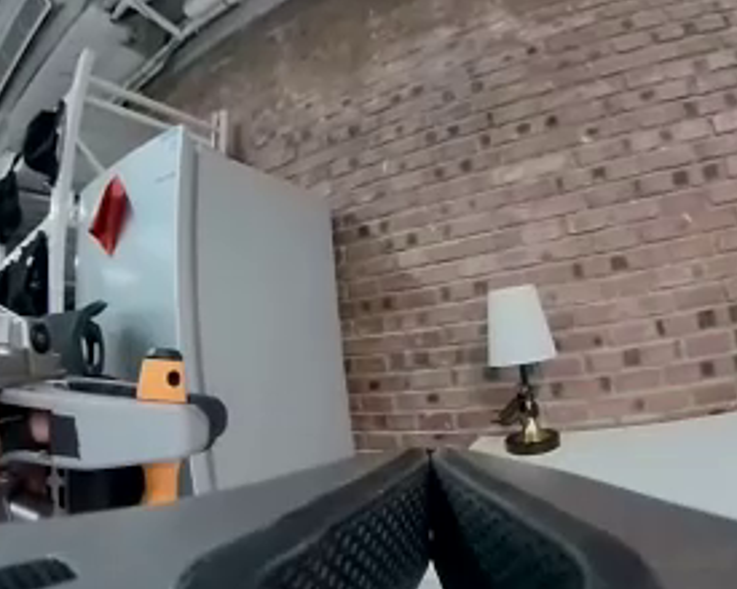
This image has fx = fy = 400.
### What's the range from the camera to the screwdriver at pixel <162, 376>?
8.5 in from the camera.

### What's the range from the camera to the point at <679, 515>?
2.4 in from the camera.

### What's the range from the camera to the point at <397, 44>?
49.1 in from the camera.

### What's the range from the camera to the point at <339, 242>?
52.9 in from the camera.

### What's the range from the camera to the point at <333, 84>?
54.6 in from the camera.

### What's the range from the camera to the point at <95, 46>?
68.8 in from the camera.

